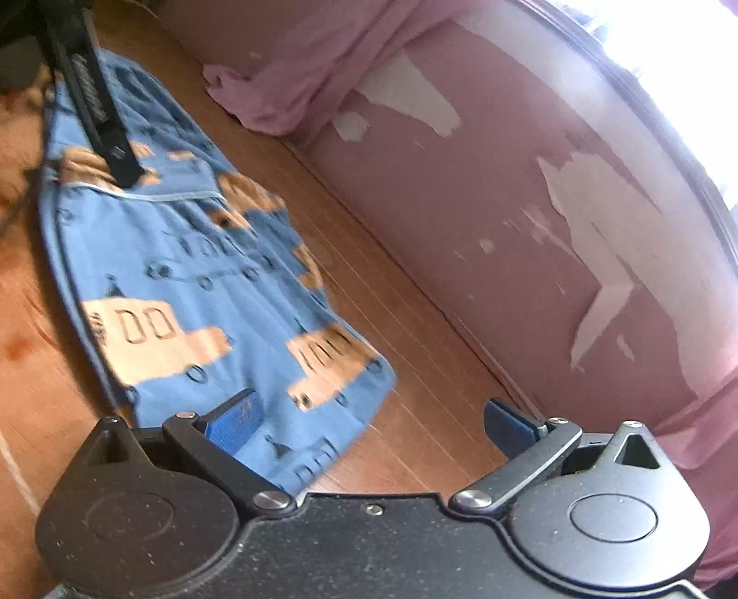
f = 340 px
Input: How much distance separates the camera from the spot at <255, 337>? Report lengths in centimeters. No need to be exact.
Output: about 18 cm
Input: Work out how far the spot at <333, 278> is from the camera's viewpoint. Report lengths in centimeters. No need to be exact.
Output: about 33 cm
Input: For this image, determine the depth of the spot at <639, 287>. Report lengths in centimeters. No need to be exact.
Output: about 50 cm
